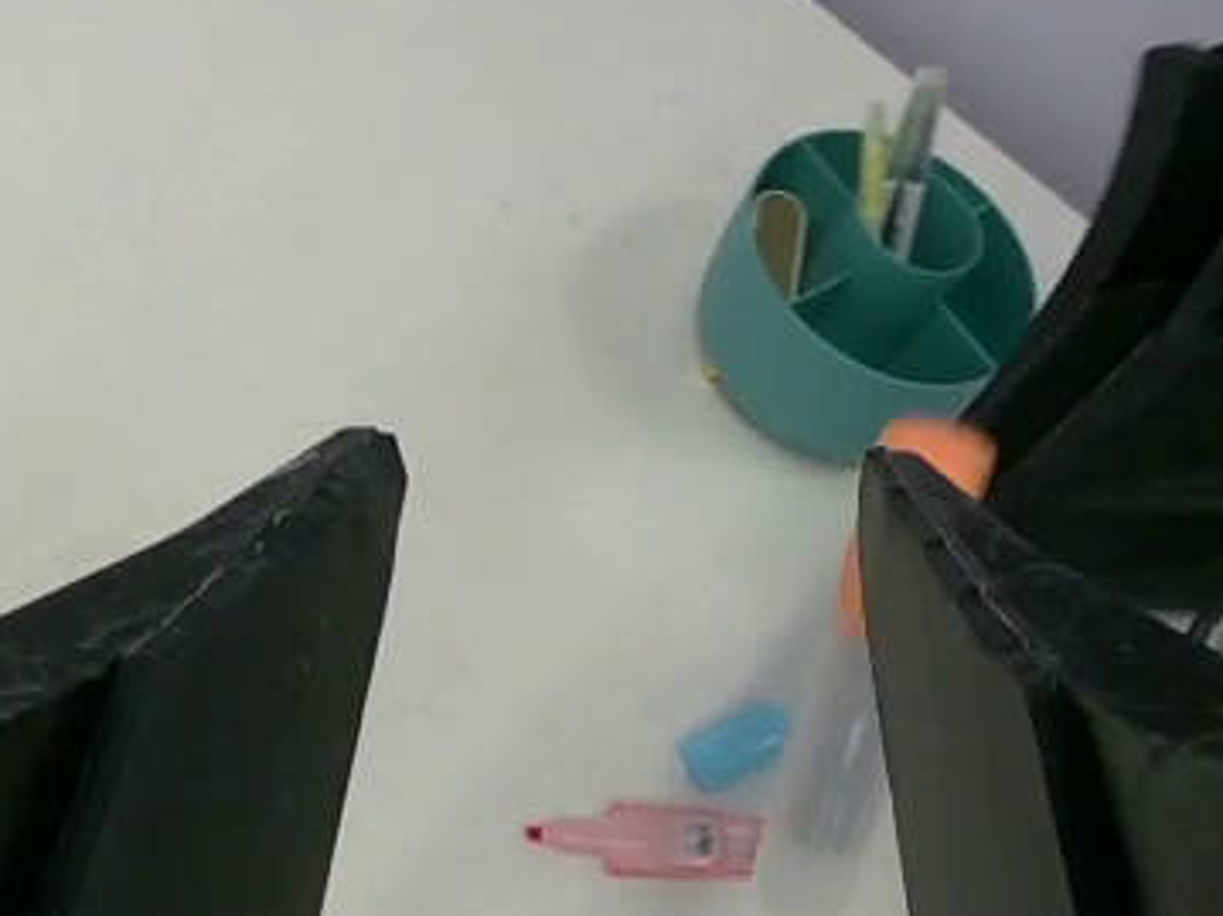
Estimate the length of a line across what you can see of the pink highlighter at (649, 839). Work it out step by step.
Physical size ≈ 9.2 cm
Edge pixels: (526, 836), (757, 843)
Size in pixels = √((757 − 526)² + (843 − 836)²) = 231 px
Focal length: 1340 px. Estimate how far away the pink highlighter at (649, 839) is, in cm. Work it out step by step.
Distance = focal length × physical size ÷ size in pixels = 1340 × 9.2 ÷ 231 = 53.4 cm
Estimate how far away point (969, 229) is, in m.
0.62
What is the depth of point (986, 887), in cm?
9.0
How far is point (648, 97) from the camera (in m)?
0.76
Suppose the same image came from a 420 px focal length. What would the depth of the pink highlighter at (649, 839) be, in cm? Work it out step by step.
Distance = focal length × physical size ÷ size in pixels = 420 × 9.2 ÷ 231 = 16.7 cm
